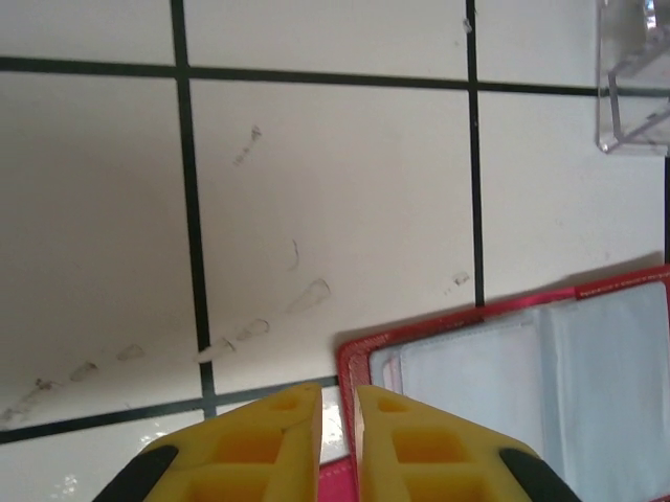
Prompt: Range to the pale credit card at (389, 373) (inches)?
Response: 5.7 inches

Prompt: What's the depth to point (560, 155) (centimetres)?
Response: 16.3 centimetres

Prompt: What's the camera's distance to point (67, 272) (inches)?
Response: 4.5 inches

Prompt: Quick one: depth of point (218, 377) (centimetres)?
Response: 12.9 centimetres

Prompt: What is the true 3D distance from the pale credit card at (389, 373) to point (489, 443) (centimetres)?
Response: 8.2 centimetres

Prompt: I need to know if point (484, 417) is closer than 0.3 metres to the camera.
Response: yes

